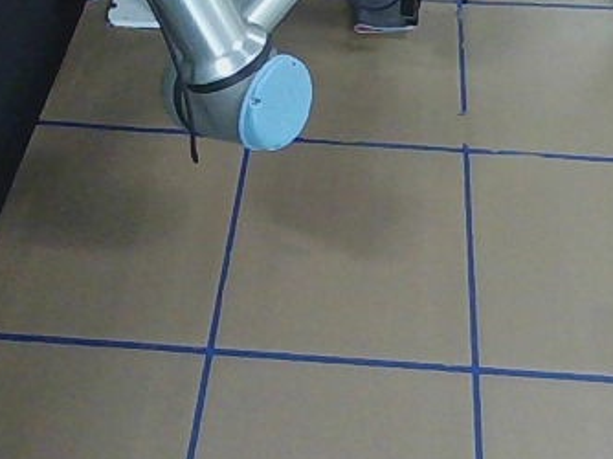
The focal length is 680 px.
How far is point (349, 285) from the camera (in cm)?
108.6
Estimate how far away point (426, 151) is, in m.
1.239
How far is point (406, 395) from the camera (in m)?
0.987
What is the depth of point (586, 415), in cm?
97.2
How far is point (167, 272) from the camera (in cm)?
109.8
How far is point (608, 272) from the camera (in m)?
1.102
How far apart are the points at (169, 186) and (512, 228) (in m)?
0.598
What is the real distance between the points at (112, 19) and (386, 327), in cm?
86.7
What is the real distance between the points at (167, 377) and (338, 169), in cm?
45.0
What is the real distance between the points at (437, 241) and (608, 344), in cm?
30.1
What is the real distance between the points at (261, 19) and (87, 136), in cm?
47.8
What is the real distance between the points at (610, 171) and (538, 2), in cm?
44.8
